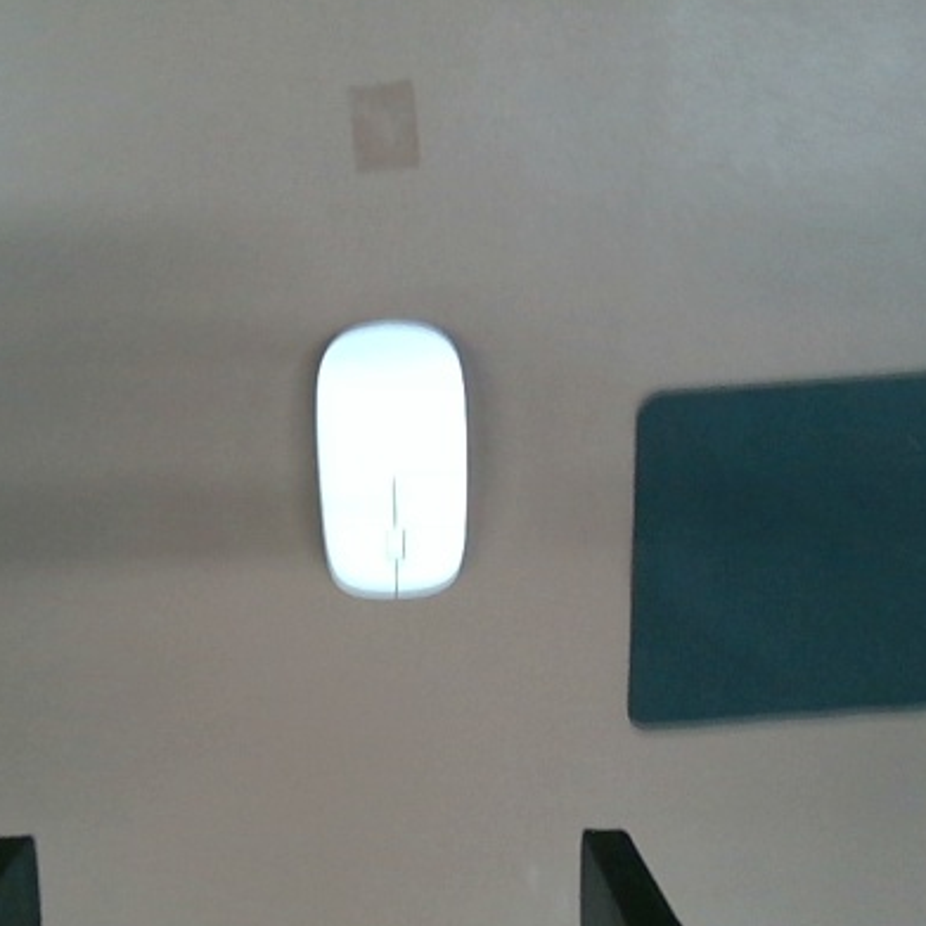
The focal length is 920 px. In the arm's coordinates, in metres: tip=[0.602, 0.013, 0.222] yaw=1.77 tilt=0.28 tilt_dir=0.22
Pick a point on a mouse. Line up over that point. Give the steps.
Mouse: pixel (391, 458)
Spot straight below the gripper: (340, 462)
Gap right in the image ≈ 0.020 m
Gap up in the image ≈ 0.001 m
Image right, in the arm's axes = (cos(yaw), sin(yaw)) = (cos(1.77), sin(1.77)) = (-0.198, 0.980)
Image up, in the arm's axes = (-sin(yaw), cos(yaw)) = (-0.980, -0.198)
Move = gap right × image right + gap up × image up = 0.020 × (-0.198, 0.980) + 0.001 × (-0.980, -0.198) = (-0.005, 0.019) m
Target = tip + move = (0.602, 0.013) + (-0.005, 0.019) = (0.597, 0.032) m
Length of the move = √((-0.005)² + 0.019²) = 0.01965 m
Lined up to begin with (within 0.02 m)? 0.01965 < 0.02, so yes
